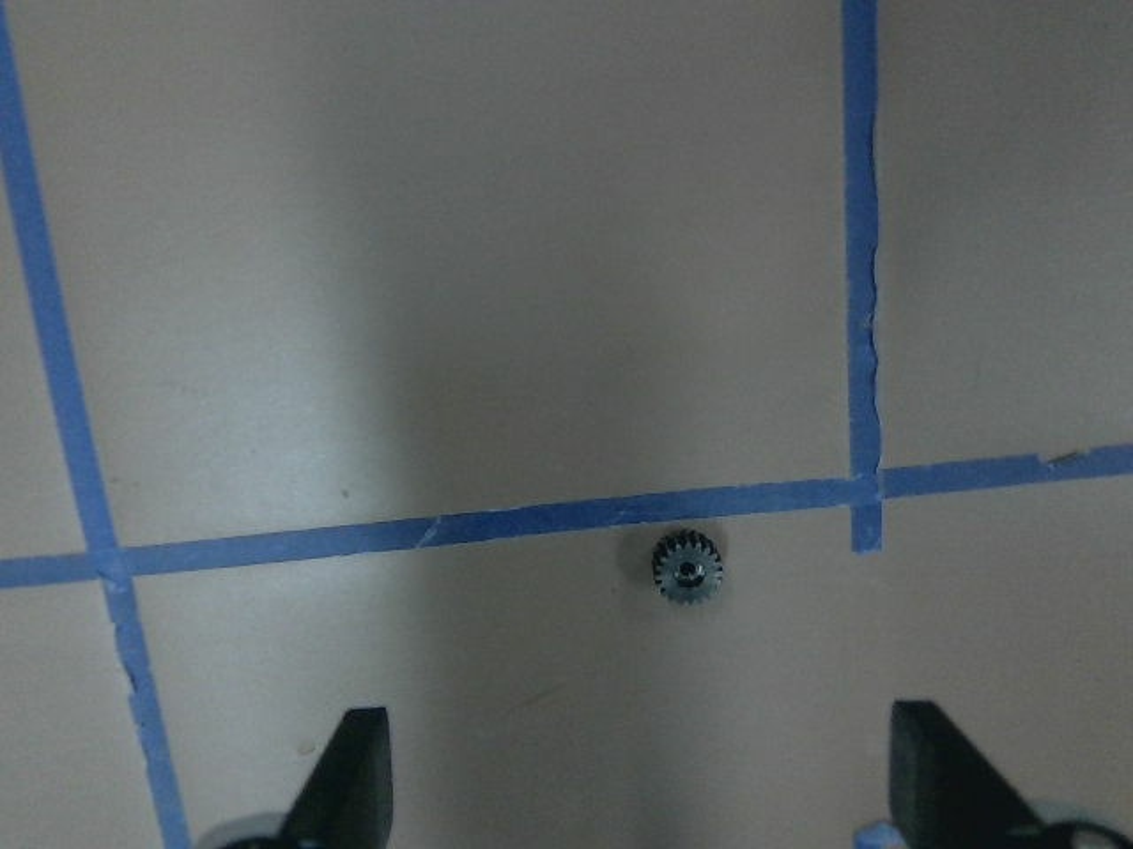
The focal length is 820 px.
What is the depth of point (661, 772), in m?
0.281
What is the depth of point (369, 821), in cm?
13.2
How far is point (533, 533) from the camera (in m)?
0.262
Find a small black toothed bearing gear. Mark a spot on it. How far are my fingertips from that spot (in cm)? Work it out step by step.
Where the fingertips would meet: pixel (634, 721), depth ≈ 16.0 cm
Small black toothed bearing gear: pixel (685, 558), depth ≈ 25.4 cm
Forward = object depth - fingertip depth = 25.4 - 16.0 = 9.4 cm
Right of the fingertips ≈ 2.3 cm
Down from the fingertips ≈ -1.7 cm
Distance = √(forward² + right² + down²) = √(9.4² + 2.3² + (-1.7)²) = 9.8 cm
